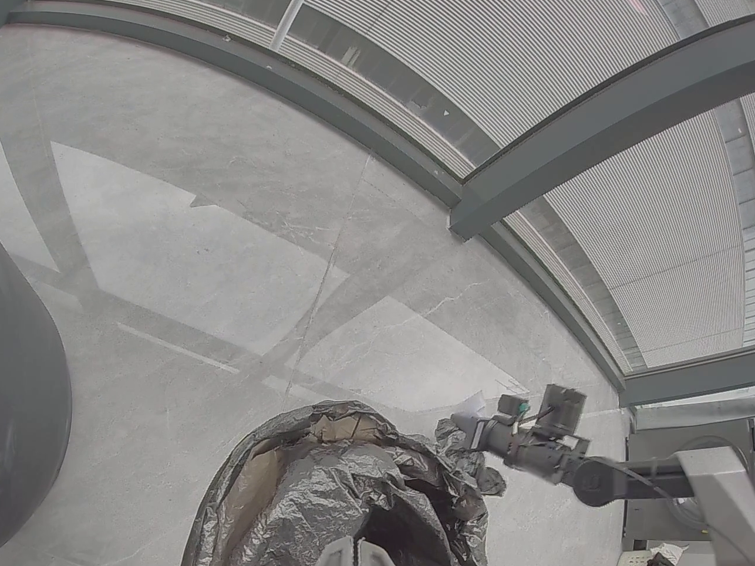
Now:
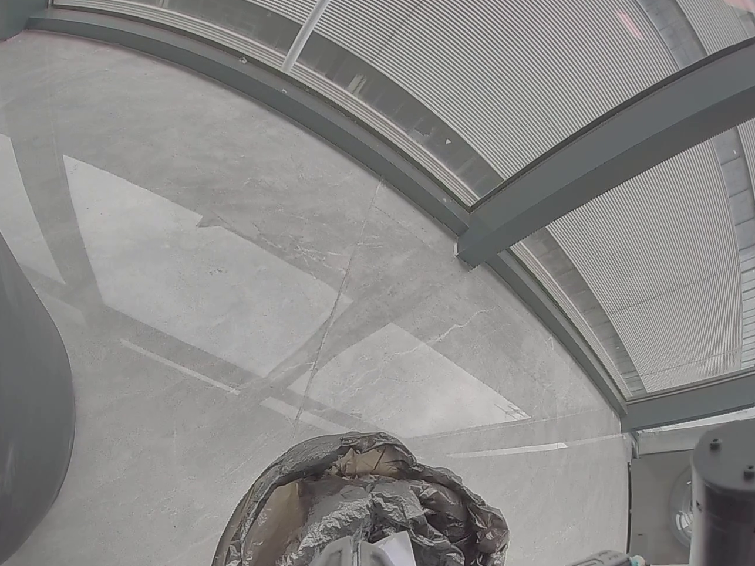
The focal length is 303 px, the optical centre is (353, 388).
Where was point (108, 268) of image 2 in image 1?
[98, 253]
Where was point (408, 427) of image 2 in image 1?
[398, 399]
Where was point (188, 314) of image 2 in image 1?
[177, 294]
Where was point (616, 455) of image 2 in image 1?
[613, 430]
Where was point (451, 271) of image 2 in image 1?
[443, 243]
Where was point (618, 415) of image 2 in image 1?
[616, 390]
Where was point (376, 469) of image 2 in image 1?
[353, 436]
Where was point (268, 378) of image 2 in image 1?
[258, 353]
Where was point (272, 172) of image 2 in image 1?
[259, 149]
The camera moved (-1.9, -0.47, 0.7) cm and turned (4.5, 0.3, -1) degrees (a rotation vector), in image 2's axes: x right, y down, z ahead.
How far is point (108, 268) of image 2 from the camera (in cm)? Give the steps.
Match in image 1: (98, 253)
Lens distortion: too large to triangulate
Depth ≈ 31.7 cm
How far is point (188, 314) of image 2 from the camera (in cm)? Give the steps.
Match in image 1: (177, 294)
Lens distortion: too large to triangulate
Depth ≈ 36.7 cm
